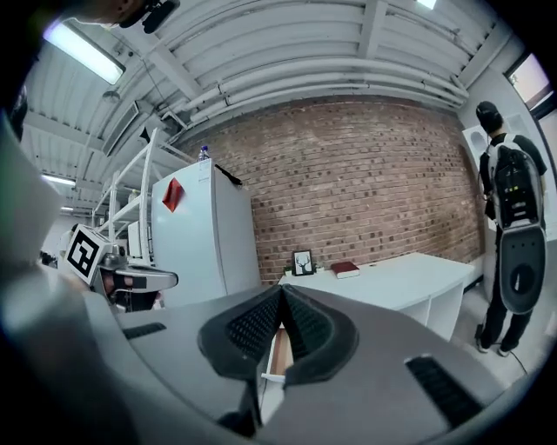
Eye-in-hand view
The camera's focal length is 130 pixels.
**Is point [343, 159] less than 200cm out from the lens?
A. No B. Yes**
B

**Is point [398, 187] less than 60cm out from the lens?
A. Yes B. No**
B

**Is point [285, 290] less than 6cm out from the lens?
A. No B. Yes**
A

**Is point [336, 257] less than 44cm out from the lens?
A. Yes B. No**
B

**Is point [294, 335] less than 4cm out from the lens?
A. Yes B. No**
B

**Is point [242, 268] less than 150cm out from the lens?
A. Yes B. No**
A

